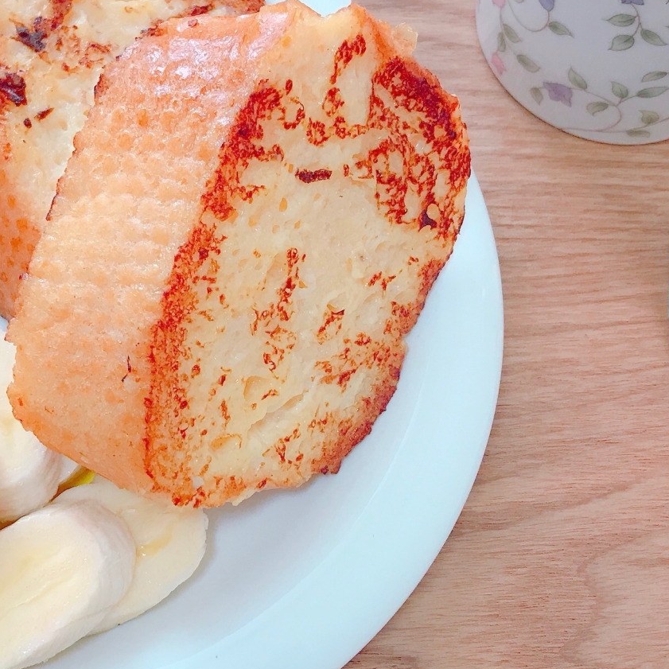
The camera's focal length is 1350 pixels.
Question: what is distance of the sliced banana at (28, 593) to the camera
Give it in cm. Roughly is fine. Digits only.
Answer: 26

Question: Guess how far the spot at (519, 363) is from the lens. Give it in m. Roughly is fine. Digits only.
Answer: 0.32

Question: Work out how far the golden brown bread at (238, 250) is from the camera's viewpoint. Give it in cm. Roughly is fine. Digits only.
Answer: 25

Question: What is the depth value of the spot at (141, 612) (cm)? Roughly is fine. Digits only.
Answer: 27

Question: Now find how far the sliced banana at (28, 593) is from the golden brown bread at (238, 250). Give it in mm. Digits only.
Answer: 77

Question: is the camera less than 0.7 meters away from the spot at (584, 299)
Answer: Yes.

